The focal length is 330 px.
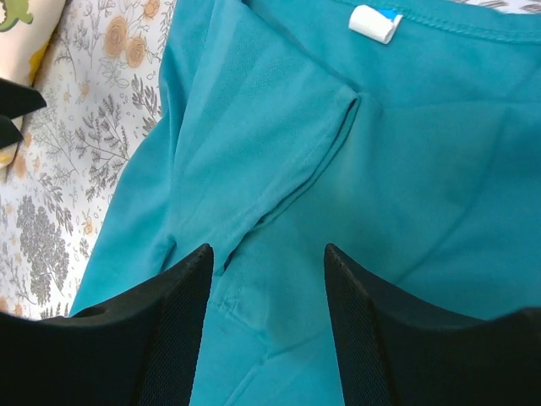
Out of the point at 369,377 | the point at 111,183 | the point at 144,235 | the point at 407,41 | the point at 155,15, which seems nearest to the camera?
the point at 369,377

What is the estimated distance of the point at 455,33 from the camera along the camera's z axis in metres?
0.150

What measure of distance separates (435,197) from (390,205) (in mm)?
20

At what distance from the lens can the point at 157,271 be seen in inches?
9.90

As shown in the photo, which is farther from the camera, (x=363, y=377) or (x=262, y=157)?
(x=262, y=157)

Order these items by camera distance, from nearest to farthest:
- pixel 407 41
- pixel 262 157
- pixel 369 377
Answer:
pixel 369 377 → pixel 407 41 → pixel 262 157

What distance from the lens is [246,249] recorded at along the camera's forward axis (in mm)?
202

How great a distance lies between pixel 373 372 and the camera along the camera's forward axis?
7.8 cm

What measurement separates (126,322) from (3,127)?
15.5 centimetres

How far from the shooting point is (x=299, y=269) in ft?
0.606

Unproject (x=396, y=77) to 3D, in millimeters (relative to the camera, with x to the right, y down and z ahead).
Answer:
(63, -64, 164)

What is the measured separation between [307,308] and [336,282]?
0.069 meters

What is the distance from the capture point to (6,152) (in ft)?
1.395

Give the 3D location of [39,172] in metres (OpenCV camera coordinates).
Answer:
(-0.281, -0.041, 0.399)

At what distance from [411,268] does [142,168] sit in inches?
7.83

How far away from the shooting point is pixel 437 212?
149 mm

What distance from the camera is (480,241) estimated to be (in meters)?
0.140

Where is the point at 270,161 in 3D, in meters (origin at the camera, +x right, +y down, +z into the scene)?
(0.000, -0.026, 0.193)

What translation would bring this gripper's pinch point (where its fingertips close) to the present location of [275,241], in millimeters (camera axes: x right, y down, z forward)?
(4, 1, 43)

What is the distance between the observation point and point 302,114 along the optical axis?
0.603 ft

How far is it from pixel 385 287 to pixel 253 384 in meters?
0.148

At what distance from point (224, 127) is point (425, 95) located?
11.5 cm

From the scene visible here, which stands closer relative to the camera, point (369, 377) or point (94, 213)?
point (369, 377)

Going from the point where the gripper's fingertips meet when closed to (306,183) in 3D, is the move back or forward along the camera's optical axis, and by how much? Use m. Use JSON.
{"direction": "forward", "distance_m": 0.034}

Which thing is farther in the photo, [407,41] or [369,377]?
[407,41]

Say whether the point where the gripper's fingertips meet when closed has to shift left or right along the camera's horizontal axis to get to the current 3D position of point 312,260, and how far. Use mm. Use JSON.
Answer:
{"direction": "right", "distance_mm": 24}

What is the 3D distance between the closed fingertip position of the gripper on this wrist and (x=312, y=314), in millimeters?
56
